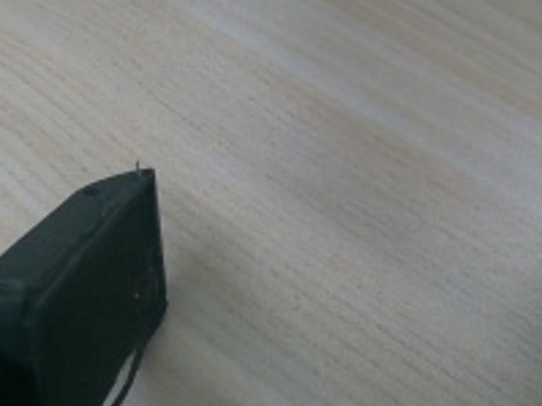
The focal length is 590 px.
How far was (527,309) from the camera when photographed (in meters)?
0.097

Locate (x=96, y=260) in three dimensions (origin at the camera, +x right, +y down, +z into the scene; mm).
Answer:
(-20, 6, 72)

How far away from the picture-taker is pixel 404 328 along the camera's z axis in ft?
0.325

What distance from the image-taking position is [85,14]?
136 millimetres

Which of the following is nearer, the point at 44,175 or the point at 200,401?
the point at 200,401

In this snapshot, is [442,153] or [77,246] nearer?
[77,246]

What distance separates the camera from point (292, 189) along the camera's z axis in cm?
11.2

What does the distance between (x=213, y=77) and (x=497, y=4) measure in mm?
65

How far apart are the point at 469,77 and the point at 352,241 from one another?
0.144 ft

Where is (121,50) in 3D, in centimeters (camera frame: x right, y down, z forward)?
(-3.2, -3.3, 13.1)

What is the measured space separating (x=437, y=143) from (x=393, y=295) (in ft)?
0.105

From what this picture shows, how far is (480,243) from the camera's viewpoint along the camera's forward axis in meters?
0.103

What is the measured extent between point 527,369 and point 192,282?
2.29 inches

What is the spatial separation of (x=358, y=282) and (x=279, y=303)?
1.4 cm

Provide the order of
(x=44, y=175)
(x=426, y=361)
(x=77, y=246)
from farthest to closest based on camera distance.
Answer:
1. (x=44, y=175)
2. (x=426, y=361)
3. (x=77, y=246)

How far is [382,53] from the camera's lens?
0.123 m

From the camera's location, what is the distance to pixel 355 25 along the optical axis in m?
0.127

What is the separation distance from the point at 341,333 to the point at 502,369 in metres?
0.027

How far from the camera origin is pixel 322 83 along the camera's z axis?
122 mm

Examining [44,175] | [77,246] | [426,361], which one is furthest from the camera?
[44,175]

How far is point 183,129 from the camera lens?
120 mm

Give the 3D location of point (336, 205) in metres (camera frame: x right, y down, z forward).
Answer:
(0.012, 0.000, 0.110)

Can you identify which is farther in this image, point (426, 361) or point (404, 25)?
point (404, 25)
